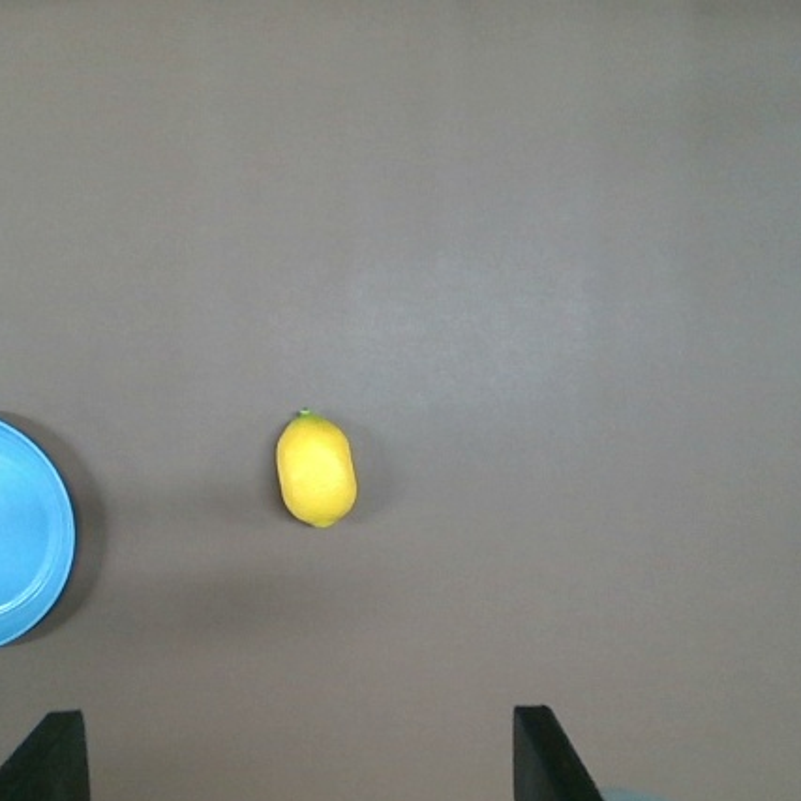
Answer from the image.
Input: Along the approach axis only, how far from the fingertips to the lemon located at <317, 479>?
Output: 0.377 m
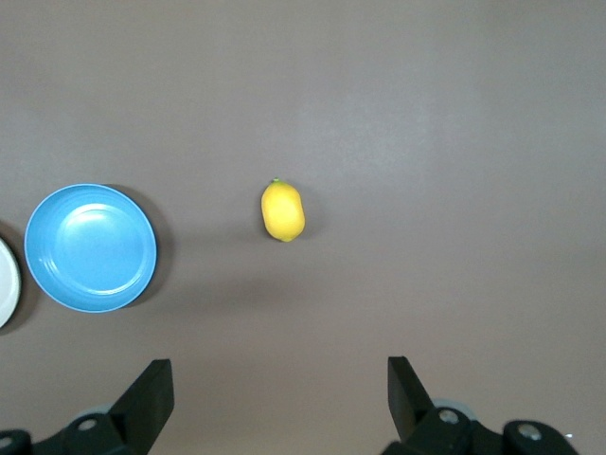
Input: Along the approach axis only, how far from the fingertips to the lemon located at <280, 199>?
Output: 0.352 m
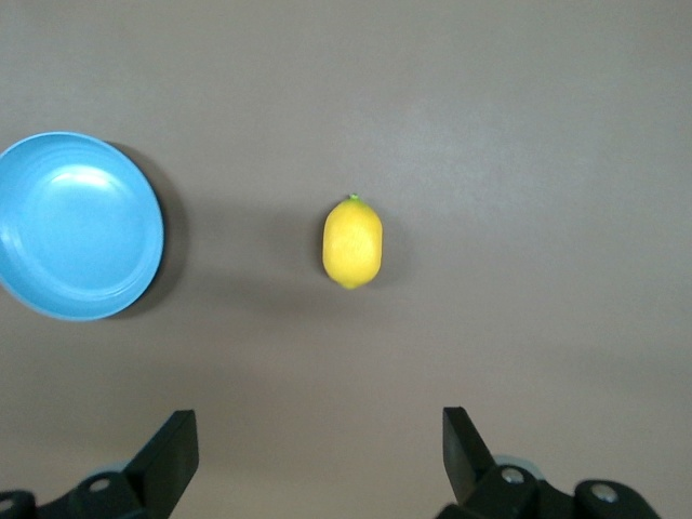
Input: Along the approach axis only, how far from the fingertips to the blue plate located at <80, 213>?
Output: 0.297 m
